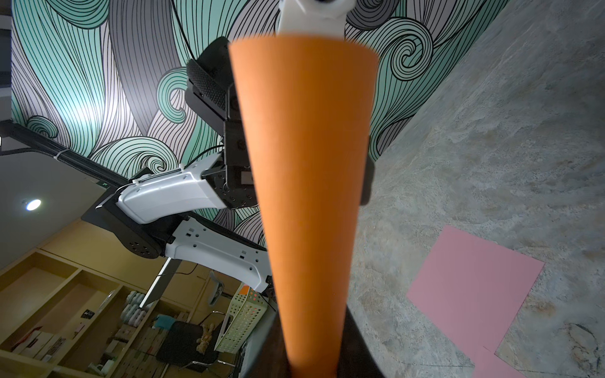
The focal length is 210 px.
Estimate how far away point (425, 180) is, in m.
0.407
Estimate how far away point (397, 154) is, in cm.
53.0
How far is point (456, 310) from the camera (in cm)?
25.6
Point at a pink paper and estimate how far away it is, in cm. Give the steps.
Location: (475, 278)
Endpoints: (444, 334), (495, 243)
Size in the image = sqrt((495 - 444)^2 + (334 - 243)^2) = 104 px
Physical size ≈ 11.8 cm
Depth = focal length * physical size / size in the image = 210 * 11.8 / 104 = 23.8 cm
